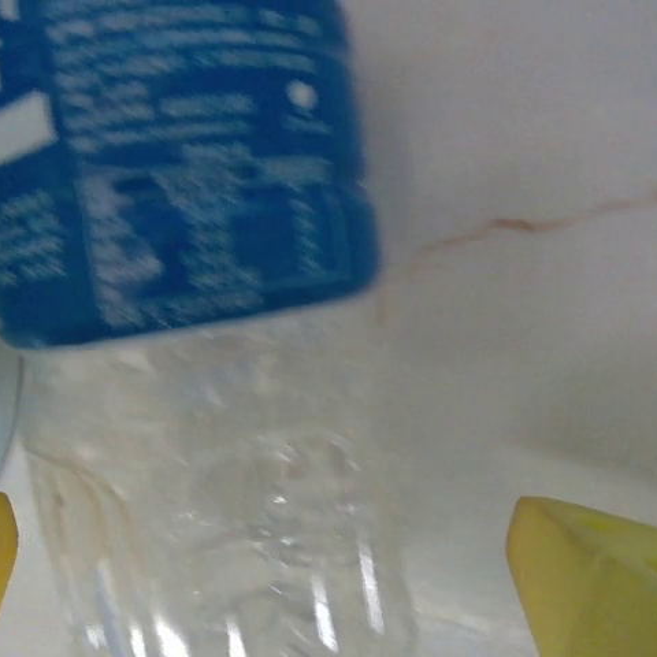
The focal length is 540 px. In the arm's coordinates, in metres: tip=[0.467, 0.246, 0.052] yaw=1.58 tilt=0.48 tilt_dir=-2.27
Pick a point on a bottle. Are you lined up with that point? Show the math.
Bottle: at (158, 151)
Going straight down, the gripper lands at: (314, 452)
Gap right in the picture ≈ -0.001 m
Gap up in the picture ≈ 0.058 m
Picture right, in the arm's axes = (cos(yaw), sin(yaw)) = (cos(1.58), sin(1.58)) = (-0.009, 1.000)
Picture up, in the arm's axes = (-sin(yaw), cos(yaw)) = (-1.000, -0.009)
Move = gap right × picture right + gap up × picture up = -0.001 × (-0.009, 1.000) + 0.058 × (-1.000, -0.009) = (-0.058, -0.002) m
New position = tip + move = (0.467, 0.246) + (-0.058, -0.002) = (0.409, 0.244) m
Distance to move = √((-0.058)² + (-0.002)²) = 0.058 m
Lined up (within 0.02 m)? 0.058 ≥ 0.02, so no
